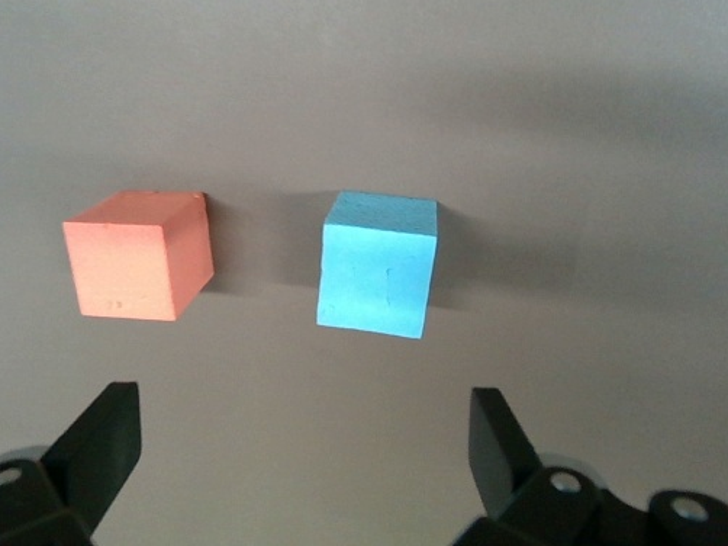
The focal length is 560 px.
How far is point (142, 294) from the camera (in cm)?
31.9
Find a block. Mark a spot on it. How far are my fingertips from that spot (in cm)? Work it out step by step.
Where the fingertips would meet: pixel (305, 416), depth ≈ 16.4 cm
Block: pixel (141, 262), depth ≈ 31.3 cm
Ahead = object depth − fingertip depth = 31.3 − 16.4 = 14.9 cm
Right of the fingertips ≈ -10.1 cm
Down from the fingertips ≈ -3.0 cm
Straight-line distance = √(ahead² + right² + down²) = √(14.9² + (-10.1)² + (-3.0)²) = 18.2 cm
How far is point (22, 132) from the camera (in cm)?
36.3
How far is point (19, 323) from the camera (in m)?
0.42
